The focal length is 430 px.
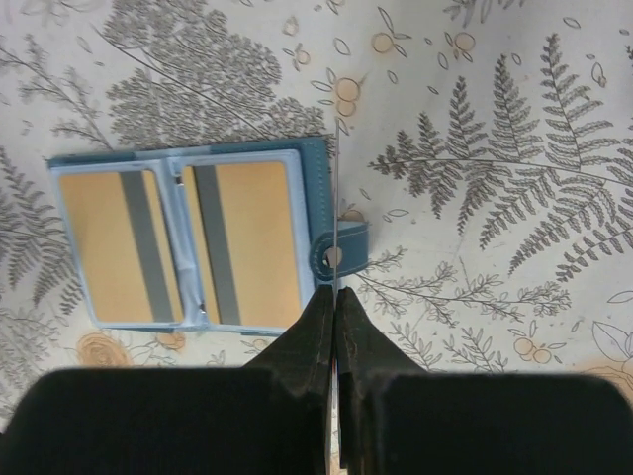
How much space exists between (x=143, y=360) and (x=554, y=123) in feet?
0.86

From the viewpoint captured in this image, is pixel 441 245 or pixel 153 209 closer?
pixel 441 245

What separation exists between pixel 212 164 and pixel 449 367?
15.8cm

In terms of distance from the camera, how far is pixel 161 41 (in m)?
0.21

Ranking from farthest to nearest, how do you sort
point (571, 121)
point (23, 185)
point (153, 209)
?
point (23, 185) > point (153, 209) > point (571, 121)

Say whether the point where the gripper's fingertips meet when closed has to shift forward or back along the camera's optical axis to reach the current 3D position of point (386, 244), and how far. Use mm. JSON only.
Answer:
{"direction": "forward", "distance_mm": 59}

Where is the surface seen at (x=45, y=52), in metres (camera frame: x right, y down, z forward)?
(-0.138, -0.094, 0.223)

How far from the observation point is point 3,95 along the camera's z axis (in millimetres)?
237

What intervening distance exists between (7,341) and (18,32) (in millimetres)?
199

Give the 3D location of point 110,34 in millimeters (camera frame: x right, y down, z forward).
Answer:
(-99, -98, 211)

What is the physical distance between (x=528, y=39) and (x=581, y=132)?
4.4 cm

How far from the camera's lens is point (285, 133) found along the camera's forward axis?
0.20 meters

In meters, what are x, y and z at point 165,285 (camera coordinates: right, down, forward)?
(-0.082, 0.026, 0.236)

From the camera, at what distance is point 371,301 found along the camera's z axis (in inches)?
8.62

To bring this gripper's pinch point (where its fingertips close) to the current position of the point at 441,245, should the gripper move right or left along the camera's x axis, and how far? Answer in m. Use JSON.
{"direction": "right", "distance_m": 0.053}

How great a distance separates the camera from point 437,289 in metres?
0.21

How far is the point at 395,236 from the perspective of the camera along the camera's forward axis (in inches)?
8.07

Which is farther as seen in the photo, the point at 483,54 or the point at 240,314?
the point at 240,314

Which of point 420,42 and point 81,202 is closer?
point 420,42

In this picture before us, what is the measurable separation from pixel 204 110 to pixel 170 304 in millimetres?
106

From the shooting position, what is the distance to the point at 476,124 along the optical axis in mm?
181

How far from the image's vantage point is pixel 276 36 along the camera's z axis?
191mm

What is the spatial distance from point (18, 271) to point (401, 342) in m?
0.24

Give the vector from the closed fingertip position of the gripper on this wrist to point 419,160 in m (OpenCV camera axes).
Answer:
(0.040, -0.055, 0.043)

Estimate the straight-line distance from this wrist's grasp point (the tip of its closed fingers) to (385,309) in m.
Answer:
0.08

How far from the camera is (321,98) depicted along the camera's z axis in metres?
0.19

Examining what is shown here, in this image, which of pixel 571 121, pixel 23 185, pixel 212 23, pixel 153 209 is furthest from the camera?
pixel 23 185
